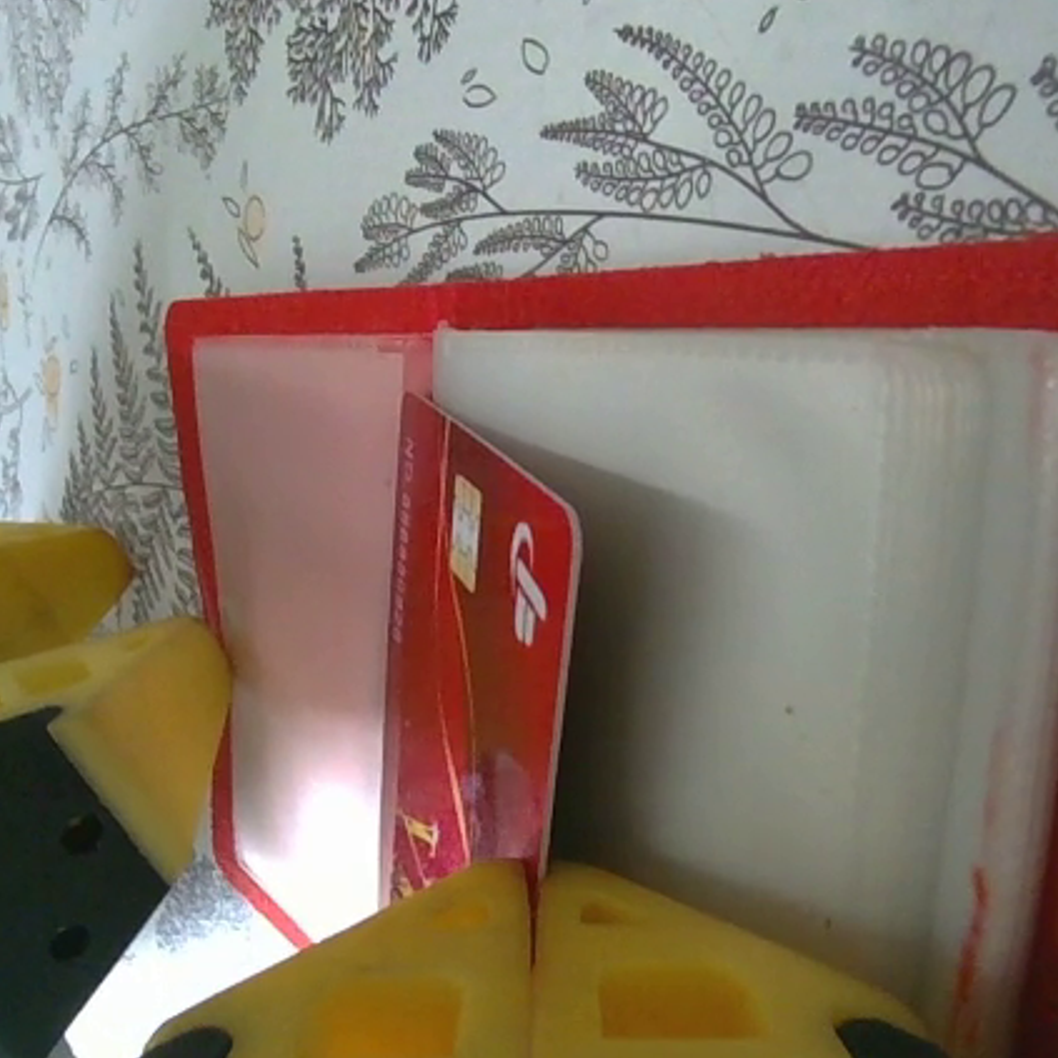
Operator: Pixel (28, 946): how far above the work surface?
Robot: about 42 millimetres
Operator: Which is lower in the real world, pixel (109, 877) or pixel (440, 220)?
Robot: pixel (440, 220)
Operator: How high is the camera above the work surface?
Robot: about 75 millimetres
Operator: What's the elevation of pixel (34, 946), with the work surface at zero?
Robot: about 41 millimetres
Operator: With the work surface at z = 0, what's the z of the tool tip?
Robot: about 16 millimetres
